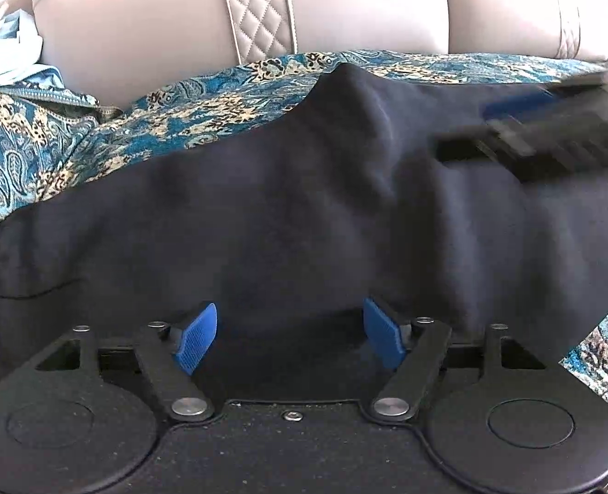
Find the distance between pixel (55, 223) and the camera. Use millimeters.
187 mm
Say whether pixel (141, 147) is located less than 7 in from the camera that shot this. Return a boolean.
false
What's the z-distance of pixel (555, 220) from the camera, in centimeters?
17.6 cm
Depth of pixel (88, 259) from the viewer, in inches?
6.8 in
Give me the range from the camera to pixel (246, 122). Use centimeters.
30.6 cm
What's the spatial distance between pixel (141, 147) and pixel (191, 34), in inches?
8.5 in
